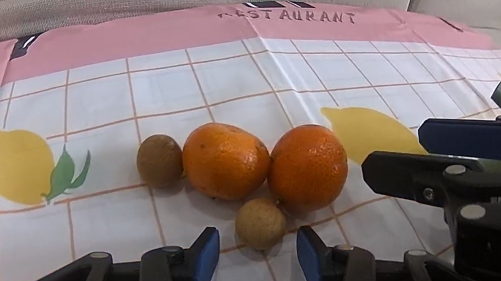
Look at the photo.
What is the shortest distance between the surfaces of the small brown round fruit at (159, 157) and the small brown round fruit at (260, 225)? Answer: 4cm.
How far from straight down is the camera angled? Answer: 41 deg.
